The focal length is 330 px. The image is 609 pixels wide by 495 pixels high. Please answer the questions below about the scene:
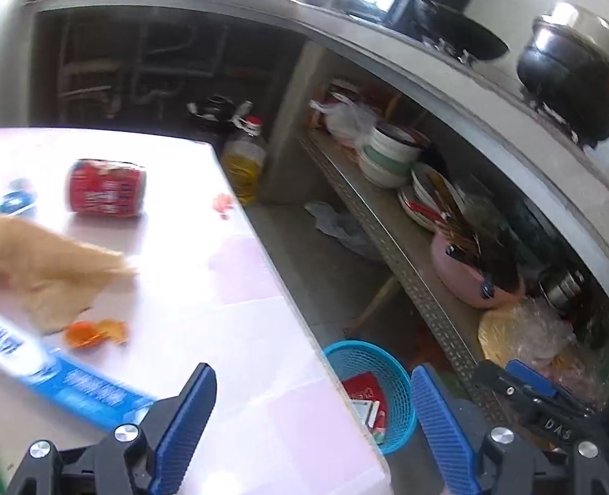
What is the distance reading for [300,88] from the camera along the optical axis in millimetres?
1032

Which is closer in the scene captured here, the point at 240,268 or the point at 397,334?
the point at 240,268

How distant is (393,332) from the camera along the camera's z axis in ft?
3.432

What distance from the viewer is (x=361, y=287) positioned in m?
1.156

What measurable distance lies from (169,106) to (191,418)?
158.4 cm

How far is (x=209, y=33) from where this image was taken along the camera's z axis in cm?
115.4

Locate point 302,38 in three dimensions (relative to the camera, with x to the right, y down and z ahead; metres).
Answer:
(-0.014, -0.849, 1.114)

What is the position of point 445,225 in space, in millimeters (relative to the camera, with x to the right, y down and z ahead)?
(302, -54, 651)

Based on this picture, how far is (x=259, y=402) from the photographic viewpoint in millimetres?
254

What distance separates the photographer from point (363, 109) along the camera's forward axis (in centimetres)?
99.1

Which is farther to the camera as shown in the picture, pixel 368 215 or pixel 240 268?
pixel 368 215

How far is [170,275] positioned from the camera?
319mm

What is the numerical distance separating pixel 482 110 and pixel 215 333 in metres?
0.517

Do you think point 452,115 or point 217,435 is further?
point 452,115

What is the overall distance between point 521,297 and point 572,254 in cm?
27.7

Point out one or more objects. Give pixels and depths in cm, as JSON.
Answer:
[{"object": "blue-white box", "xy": [51, 377], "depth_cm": 15.9}, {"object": "table", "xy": [247, 303], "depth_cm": 33.0}, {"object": "counter", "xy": [494, 123], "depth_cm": 43.1}, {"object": "red can", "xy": [107, 188], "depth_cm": 30.9}]

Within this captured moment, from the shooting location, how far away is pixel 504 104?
41.0 cm

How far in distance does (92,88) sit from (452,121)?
60.88 inches
